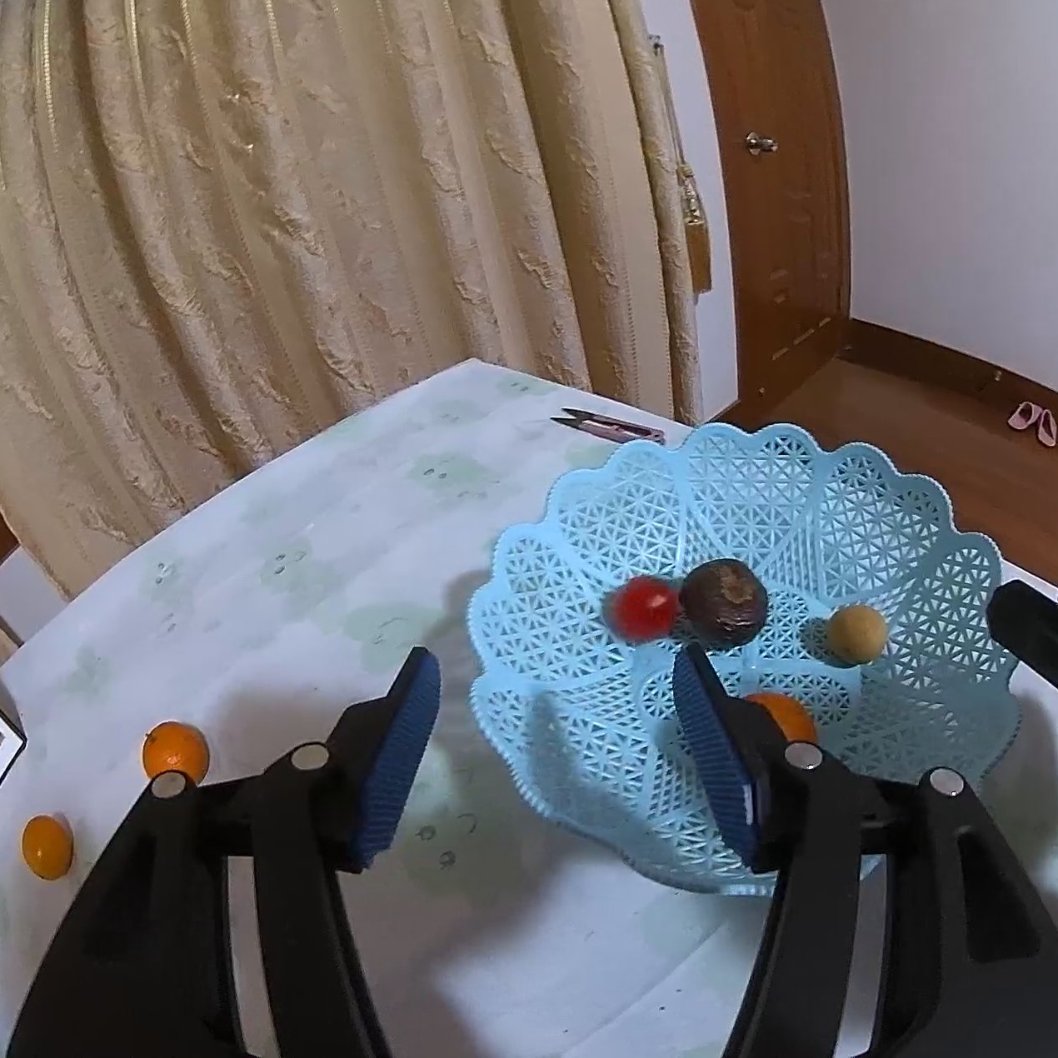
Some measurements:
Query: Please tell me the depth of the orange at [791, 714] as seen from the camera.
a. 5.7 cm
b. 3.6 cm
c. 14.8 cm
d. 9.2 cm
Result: c
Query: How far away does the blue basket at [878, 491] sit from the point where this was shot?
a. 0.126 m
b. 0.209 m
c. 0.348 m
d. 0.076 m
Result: b
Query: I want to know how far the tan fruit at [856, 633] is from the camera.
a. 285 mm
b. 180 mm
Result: b
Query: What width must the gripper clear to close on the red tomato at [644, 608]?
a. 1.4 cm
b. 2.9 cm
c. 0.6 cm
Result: b
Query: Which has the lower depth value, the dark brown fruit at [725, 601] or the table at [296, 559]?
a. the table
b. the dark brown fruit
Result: b
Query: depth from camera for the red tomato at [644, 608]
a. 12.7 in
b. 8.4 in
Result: b
